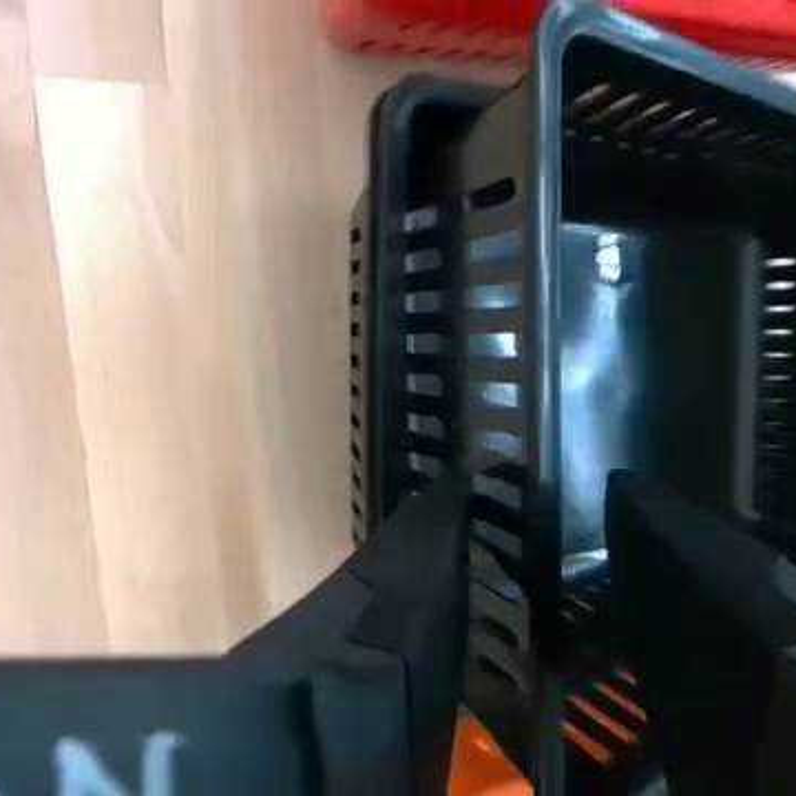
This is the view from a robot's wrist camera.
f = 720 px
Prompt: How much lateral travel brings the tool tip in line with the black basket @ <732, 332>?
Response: Right: 9.6 cm

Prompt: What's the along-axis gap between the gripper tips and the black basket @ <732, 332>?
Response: 18.3 cm

